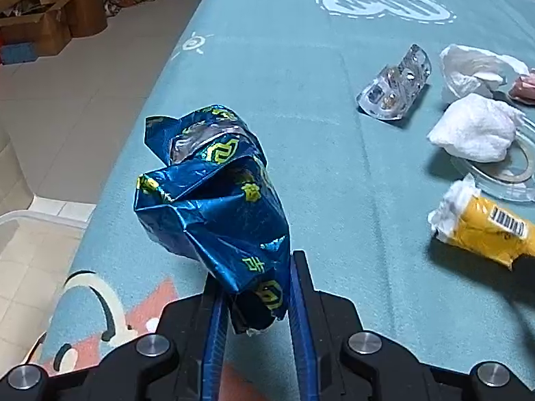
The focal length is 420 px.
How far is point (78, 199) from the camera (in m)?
1.260
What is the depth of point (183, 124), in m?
0.142
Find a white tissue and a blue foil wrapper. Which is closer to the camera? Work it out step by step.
White tissue: at (475, 130), depth ~ 23.0 cm
Blue foil wrapper: at (213, 207), depth ~ 9.8 cm
Compare the depths: 9.8 < 23.0
Closer: blue foil wrapper
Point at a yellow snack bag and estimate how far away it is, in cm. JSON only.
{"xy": [468, 220], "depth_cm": 17.3}
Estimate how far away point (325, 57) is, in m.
0.349
